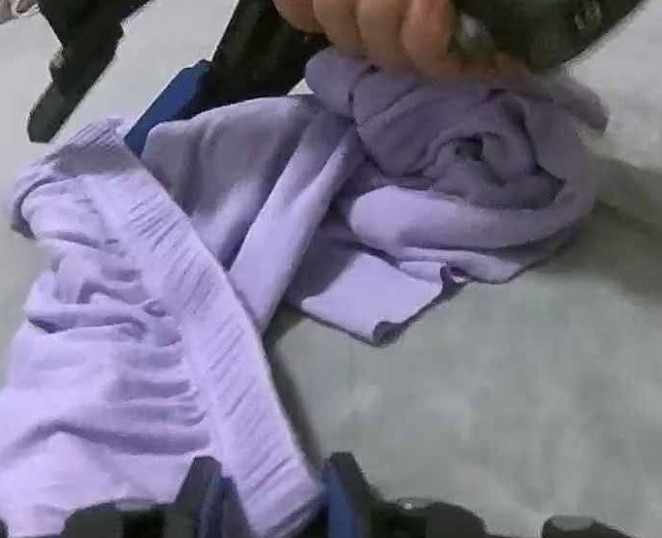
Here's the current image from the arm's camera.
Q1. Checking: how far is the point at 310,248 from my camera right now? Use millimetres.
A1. Approximately 243 millimetres

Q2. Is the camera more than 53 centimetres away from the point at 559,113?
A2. No

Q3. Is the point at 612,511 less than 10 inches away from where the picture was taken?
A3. Yes

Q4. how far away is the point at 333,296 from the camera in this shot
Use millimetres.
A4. Approximately 225 millimetres

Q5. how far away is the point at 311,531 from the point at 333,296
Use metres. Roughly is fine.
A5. Approximately 0.09 metres

